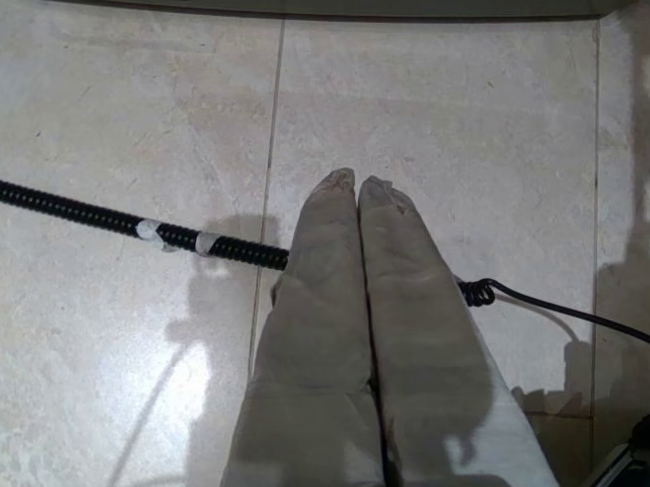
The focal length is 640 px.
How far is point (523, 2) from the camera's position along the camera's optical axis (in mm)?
637

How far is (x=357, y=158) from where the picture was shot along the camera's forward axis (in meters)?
0.665

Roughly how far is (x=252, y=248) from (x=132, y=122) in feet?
0.613

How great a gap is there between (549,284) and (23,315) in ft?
1.706

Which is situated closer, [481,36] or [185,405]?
[185,405]

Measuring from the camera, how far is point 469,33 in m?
0.687

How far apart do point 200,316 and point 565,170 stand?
0.396m

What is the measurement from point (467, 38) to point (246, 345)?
38.9 centimetres

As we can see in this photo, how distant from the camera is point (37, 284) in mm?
631

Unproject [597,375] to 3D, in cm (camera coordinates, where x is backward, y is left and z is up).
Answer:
(-64.4, -26.4, -12.8)

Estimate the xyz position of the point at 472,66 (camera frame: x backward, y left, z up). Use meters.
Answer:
(-0.683, -0.153, 0.184)

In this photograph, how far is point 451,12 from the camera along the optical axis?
65.5 cm

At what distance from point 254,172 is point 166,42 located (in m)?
0.166

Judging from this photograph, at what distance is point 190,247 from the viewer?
62.3cm

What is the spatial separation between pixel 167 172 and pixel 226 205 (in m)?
0.069

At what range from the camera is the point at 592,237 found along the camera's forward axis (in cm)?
66.4

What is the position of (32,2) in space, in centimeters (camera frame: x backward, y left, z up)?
(-67.0, 30.8, 25.4)

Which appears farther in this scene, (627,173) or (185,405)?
(627,173)

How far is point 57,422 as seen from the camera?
2.031 feet

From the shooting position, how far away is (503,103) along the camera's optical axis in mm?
679

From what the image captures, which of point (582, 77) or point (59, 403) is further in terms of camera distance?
point (582, 77)
